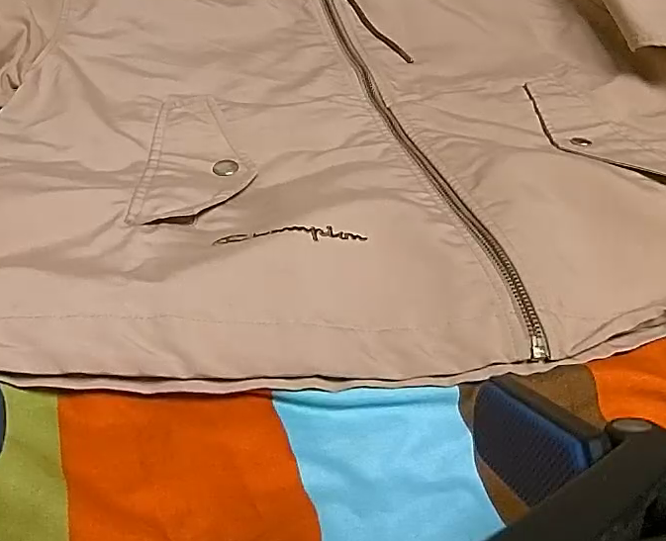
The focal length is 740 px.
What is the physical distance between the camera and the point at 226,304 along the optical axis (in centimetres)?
31.3

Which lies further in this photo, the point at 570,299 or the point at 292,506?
the point at 570,299

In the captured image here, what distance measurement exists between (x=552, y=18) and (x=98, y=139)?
41.3cm

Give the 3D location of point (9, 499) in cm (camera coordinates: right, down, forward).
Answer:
(-11.3, 8.5, 23.5)

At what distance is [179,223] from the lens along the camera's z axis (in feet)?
1.195

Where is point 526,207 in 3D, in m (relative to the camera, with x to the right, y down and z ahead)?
(0.110, -0.034, 0.403)

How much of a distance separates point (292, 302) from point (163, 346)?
0.062 meters

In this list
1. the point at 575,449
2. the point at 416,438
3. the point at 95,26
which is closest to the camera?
the point at 575,449

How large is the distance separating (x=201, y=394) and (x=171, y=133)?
0.216m

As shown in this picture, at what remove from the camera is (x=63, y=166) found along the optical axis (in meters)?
0.399

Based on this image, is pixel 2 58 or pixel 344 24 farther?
pixel 344 24

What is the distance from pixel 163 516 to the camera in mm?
251

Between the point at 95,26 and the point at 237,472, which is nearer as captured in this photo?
the point at 237,472

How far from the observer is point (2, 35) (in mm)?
471

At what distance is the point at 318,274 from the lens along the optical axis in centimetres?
33.6

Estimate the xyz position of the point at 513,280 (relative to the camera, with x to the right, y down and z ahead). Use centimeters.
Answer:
(8.9, 0.6, 35.5)

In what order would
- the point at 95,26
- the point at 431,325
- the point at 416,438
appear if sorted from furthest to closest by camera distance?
the point at 95,26 > the point at 431,325 > the point at 416,438

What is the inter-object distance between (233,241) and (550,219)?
0.178 metres

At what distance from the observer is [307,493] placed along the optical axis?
271 mm

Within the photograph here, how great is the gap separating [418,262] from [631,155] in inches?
8.12

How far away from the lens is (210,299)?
312 millimetres

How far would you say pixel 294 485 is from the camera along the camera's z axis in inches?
10.74

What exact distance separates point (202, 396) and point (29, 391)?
0.234 ft
